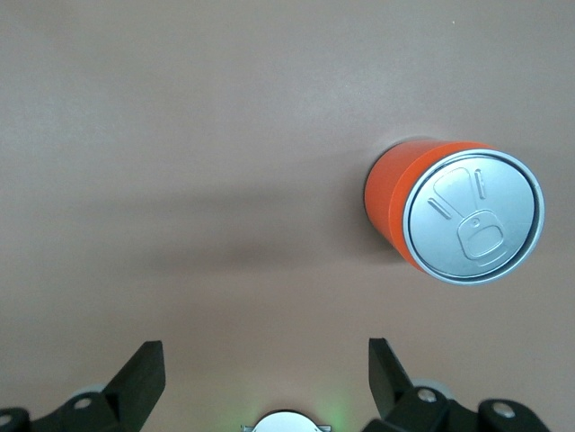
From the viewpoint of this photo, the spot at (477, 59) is 55.8cm away.
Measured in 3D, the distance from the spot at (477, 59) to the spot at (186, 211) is 55.4cm.
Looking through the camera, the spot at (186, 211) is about 62.8cm away.
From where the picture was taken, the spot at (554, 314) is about 65.1cm away.
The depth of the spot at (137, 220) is 63.4cm.
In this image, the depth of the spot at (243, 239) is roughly 63.8cm.
